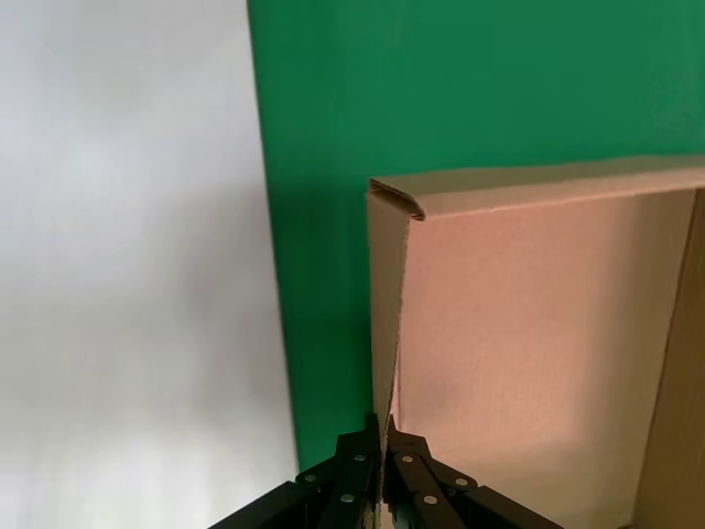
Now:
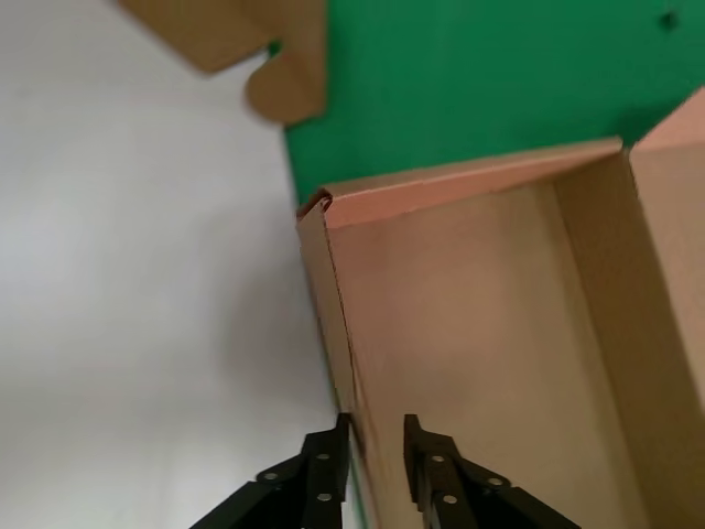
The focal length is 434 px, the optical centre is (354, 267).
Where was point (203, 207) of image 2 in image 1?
[151, 48]
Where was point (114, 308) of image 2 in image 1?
[36, 141]
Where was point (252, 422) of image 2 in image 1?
[186, 285]
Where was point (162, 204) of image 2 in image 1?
[104, 36]
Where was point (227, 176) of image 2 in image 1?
[181, 19]
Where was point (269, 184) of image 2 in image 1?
[228, 36]
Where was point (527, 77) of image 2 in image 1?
out of view
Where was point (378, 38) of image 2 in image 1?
out of view
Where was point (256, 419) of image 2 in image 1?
[190, 281]
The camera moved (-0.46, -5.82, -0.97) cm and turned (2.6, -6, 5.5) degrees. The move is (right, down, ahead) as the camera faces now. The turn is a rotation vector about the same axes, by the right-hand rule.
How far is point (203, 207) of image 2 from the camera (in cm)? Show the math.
In image 1: (151, 48)
Lens distortion: small
Corrected for the turn = (151, 48) rotated by (-2.6, 6, -5.5) degrees = (190, 98)
Disparity in y = 98 − 207 = -109 px
Pixels from centre = 98 − 267 = -169 px
Depth = (focal length × move down − pixels from centre × move ahead) / disparity = (434 × (-5.82) − (-169) × (-0.97)) / (-109) = (-2525.88 − 163.93) / (-109) = -2689.81 / (-109) = 24.7 cm
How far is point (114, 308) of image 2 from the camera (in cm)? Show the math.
In image 1: (36, 141)
Lens distortion: small
Corrected for the turn = (36, 141) rotated by (-2.6, 6, -5.5) degrees = (95, 196)
Disparity in y = 196 − 308 = -112 px
Pixels from centre = 196 − 267 = -71 px
Depth = (focal length × move down − pixels from centre × move ahead) / disparity = (434 × (-5.82) − (-71) × (-0.97)) / (-112) = (-2525.88 − 68.87) / (-112) = -2594.75 / (-112) = 23.2 cm
